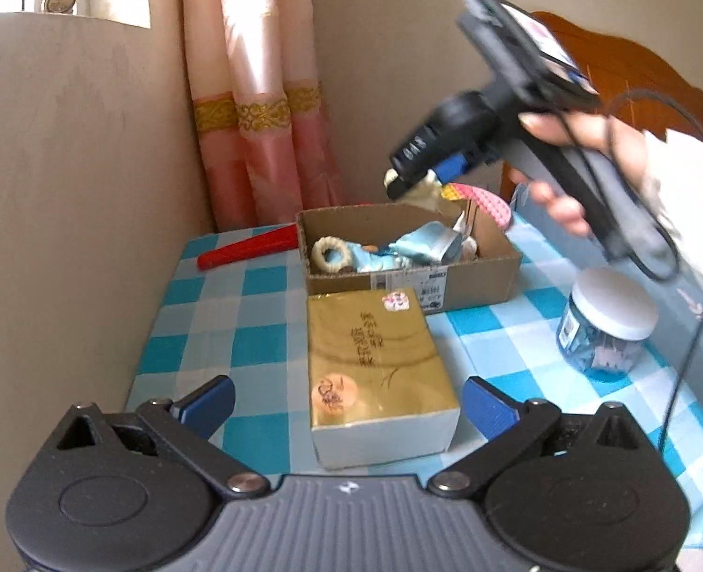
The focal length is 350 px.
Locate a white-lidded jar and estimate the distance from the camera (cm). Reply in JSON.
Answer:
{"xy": [607, 319], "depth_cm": 23.9}

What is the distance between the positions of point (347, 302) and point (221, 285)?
0.210 meters

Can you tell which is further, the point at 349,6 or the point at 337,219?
the point at 349,6

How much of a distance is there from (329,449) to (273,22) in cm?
55.3

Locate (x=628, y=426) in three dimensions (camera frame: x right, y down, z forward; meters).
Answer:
(0.076, 0.037, 0.067)

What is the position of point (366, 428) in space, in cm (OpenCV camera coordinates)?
(0.9, 8.5, 19.8)

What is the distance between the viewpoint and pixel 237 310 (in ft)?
1.246

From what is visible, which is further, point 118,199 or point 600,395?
point 118,199

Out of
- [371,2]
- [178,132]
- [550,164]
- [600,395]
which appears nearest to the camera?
[550,164]

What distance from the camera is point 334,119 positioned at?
1.067m

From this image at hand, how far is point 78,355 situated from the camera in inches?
8.45

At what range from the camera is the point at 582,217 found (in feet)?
0.575

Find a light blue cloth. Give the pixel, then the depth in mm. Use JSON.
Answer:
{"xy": [419, 246], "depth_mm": 328}

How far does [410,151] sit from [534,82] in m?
0.095

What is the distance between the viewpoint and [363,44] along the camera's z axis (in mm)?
931

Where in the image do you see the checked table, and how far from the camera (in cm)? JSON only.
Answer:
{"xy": [221, 319], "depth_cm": 36.7}

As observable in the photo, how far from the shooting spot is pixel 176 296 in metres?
0.405

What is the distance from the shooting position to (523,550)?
0.122 ft

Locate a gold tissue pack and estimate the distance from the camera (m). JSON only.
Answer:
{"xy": [376, 357], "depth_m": 0.235}

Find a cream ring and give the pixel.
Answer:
(330, 258)

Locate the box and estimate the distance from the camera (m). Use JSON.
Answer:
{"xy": [470, 274], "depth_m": 0.333}

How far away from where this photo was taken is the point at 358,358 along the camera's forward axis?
9.27 inches

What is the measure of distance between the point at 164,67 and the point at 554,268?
646 mm
